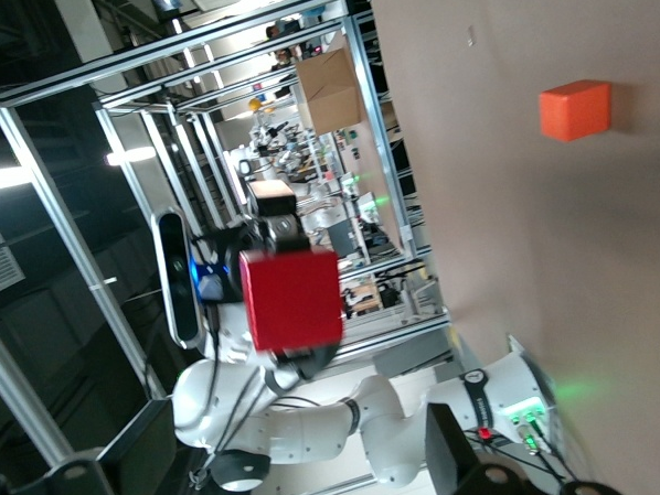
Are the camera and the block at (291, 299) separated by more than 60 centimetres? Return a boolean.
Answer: False
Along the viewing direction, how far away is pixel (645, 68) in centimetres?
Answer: 39.2 centimetres.
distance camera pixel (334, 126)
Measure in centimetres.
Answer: 229.7 centimetres.
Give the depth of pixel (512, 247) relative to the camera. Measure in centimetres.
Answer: 81.9 centimetres.
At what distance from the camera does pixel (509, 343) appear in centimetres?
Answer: 100.9 centimetres.
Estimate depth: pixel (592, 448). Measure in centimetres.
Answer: 73.5 centimetres.
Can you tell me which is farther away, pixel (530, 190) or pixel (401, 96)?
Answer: Pixel (401, 96).
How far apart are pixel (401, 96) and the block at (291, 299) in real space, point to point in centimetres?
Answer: 120.6 centimetres.
